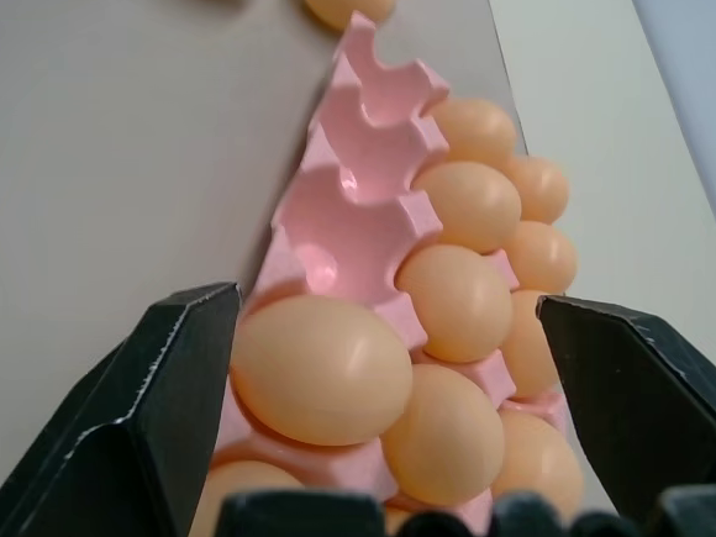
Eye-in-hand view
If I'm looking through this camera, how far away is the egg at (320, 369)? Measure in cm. 11.8cm
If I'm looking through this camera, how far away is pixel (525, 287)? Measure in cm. 19.9cm
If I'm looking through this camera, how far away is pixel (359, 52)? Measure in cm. 21.8cm
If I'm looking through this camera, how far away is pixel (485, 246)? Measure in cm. 18.9cm
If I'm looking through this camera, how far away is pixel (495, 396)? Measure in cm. 16.6cm
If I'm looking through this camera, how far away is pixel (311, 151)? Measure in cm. 16.2cm
